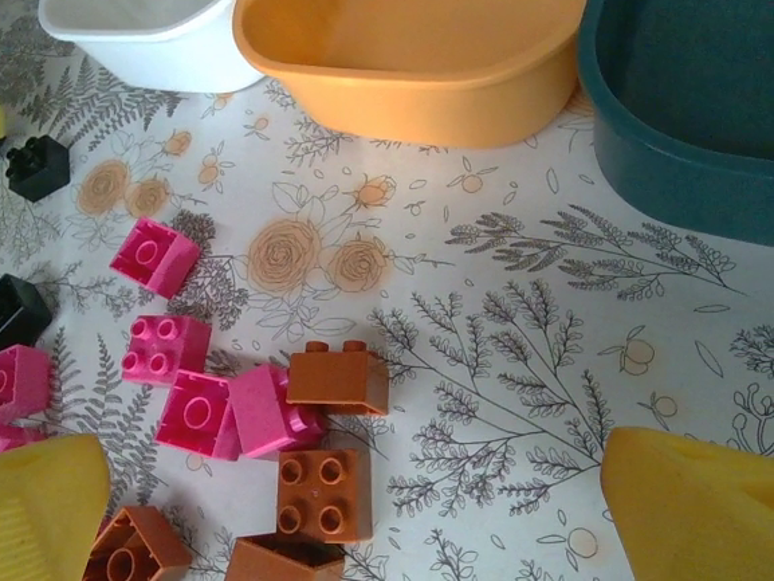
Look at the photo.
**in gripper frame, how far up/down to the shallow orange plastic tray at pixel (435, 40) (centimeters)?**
up 5.9 centimeters

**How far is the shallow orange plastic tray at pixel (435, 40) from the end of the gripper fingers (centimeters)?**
24.5 centimeters

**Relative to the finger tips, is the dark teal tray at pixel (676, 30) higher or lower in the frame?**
higher

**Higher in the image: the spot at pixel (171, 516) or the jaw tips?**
the jaw tips

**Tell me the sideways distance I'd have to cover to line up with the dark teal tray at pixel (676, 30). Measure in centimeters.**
right 14.7 centimeters

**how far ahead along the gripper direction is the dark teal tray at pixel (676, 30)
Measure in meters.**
0.182 meters

